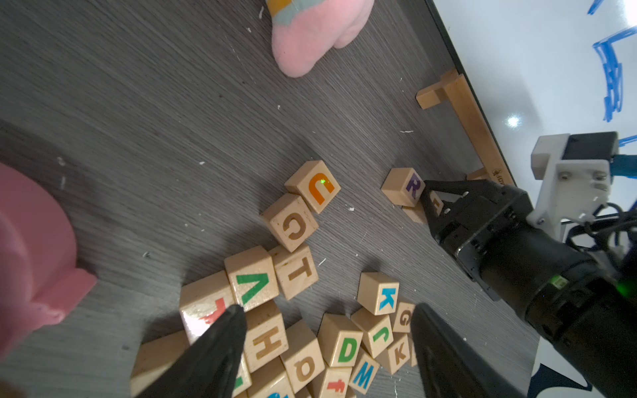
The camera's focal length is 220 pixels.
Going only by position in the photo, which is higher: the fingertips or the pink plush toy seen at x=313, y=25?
the pink plush toy seen at x=313, y=25
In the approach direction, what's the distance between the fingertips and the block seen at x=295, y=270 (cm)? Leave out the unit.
6.1
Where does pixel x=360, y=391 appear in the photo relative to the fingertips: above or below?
below
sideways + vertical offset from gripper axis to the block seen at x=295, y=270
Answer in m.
0.021 to the left / 0.035 down
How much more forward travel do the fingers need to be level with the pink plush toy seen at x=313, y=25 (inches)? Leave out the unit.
4.2
